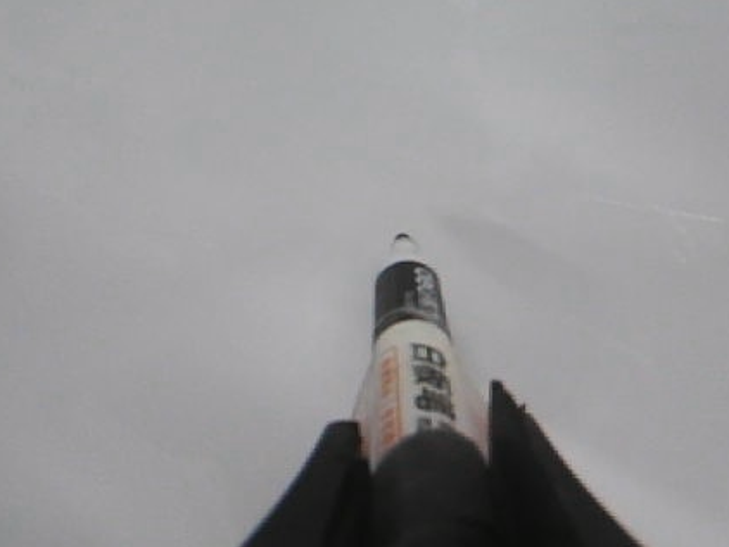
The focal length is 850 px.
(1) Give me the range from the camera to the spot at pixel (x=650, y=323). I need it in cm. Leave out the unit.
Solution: 21.6
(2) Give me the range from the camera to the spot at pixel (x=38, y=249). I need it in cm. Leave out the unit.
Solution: 33.0
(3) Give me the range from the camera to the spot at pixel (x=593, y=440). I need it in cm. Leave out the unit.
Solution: 22.6
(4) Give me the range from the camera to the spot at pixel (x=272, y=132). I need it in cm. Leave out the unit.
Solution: 26.3
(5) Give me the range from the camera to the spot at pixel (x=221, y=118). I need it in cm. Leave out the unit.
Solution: 27.1
